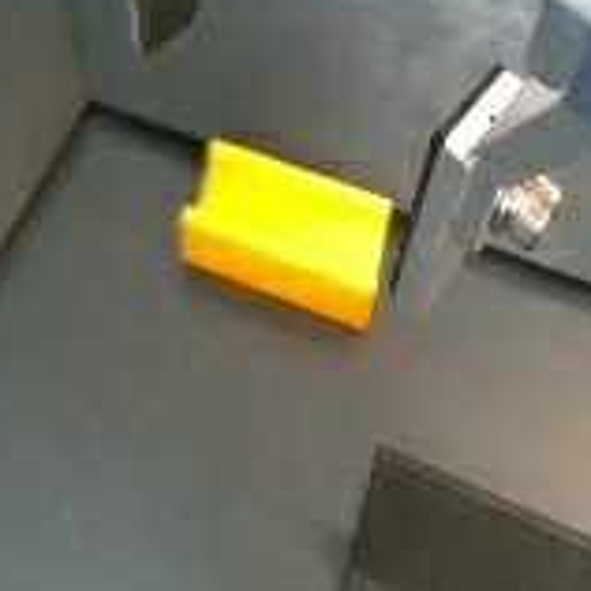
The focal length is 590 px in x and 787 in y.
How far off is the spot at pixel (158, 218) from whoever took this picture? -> About 324mm.
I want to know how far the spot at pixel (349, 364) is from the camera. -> About 297mm.
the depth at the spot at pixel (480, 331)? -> About 313mm.
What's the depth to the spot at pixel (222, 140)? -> About 338mm.
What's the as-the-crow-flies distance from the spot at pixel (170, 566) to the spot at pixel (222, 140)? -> About 179mm.
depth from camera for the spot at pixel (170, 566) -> About 245mm.
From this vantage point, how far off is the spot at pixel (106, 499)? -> About 254mm.
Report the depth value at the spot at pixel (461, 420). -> About 289mm.
